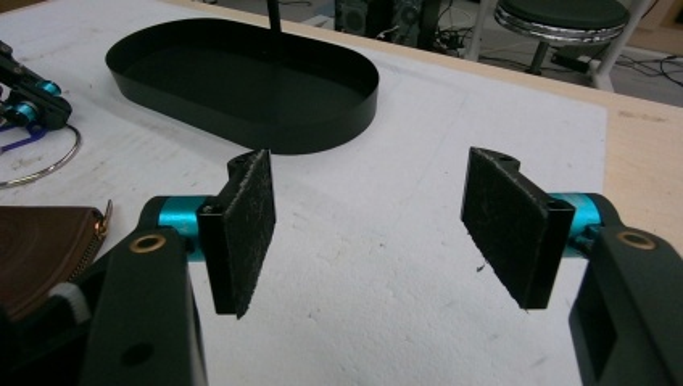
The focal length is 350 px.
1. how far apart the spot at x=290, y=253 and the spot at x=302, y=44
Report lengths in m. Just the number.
0.260
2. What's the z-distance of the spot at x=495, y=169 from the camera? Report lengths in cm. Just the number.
9.4
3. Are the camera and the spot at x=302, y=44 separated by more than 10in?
Yes
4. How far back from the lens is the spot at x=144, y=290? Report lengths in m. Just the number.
0.060
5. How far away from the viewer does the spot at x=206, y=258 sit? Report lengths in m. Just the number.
0.080
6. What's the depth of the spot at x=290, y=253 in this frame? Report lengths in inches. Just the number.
8.7
